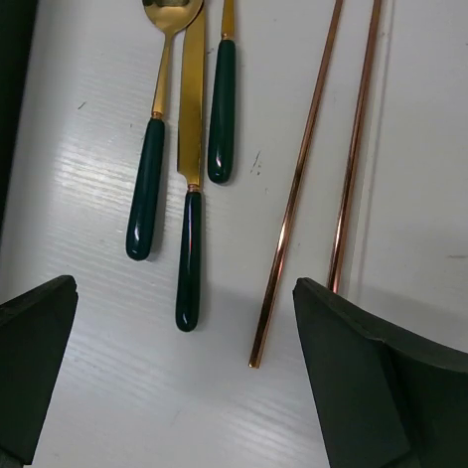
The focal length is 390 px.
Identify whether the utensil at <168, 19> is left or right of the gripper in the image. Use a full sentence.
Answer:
Measured against the claw, the utensil at <168, 19> lies left.
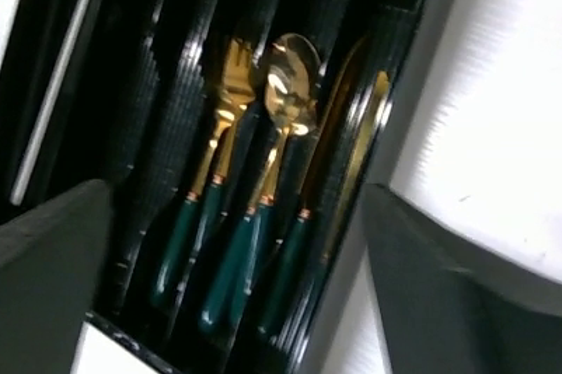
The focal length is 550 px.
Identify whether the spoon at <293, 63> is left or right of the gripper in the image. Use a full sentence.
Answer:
Measured against the claw, the spoon at <293, 63> lies right.
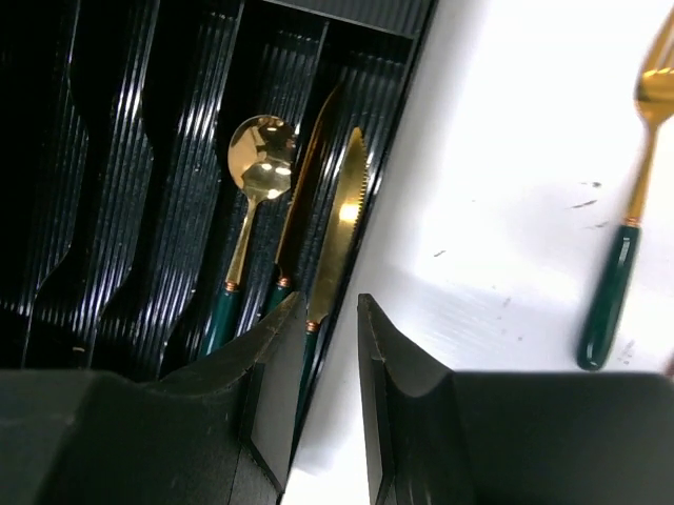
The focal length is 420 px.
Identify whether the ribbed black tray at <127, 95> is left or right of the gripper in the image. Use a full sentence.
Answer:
Measured against the claw, the ribbed black tray at <127, 95> lies left.
